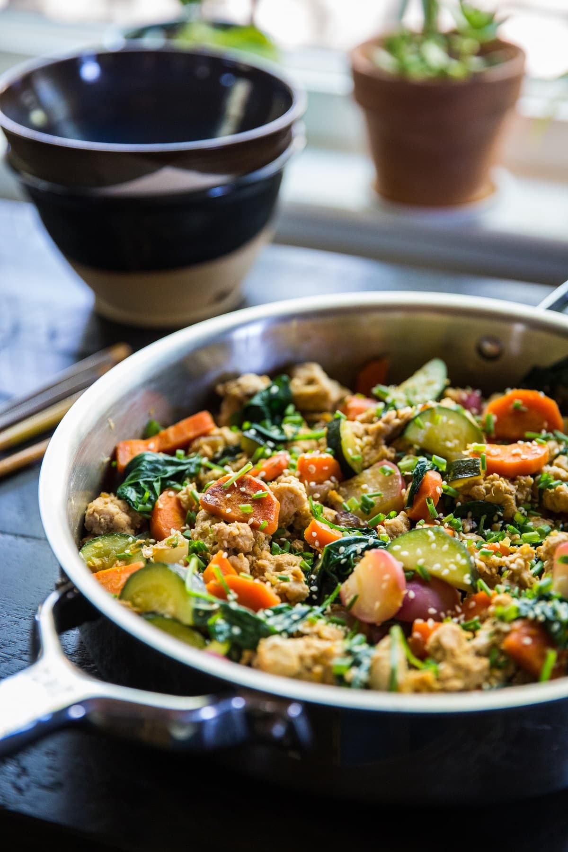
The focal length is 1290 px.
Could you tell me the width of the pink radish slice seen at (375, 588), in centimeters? 2.8 centimeters, roughly.
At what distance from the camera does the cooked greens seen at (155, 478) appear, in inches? Somewhere near 22.5 inches.
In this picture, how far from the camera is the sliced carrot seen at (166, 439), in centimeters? Around 60.4 centimeters.
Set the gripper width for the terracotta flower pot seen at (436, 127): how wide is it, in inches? Something like 4.1 inches.
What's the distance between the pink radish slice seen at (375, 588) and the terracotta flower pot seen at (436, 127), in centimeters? approx 48.4 centimeters
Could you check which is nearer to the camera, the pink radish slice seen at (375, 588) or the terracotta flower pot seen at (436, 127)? The pink radish slice is the nearer one.
